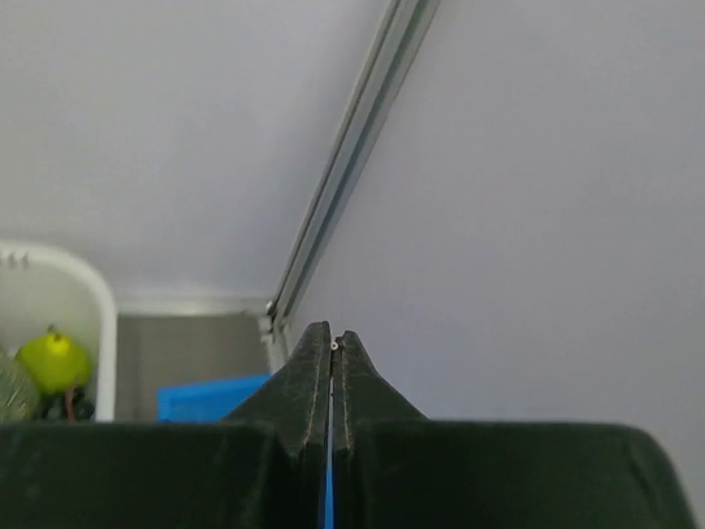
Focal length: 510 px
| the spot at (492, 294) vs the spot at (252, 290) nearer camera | The spot at (492, 294). |
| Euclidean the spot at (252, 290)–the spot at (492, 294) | 45.5 centimeters. |
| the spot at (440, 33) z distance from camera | 43.4 centimeters. |
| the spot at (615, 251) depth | 27.1 centimeters. |
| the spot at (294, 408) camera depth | 8.5 centimeters. |
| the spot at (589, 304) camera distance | 28.3 centimeters. |
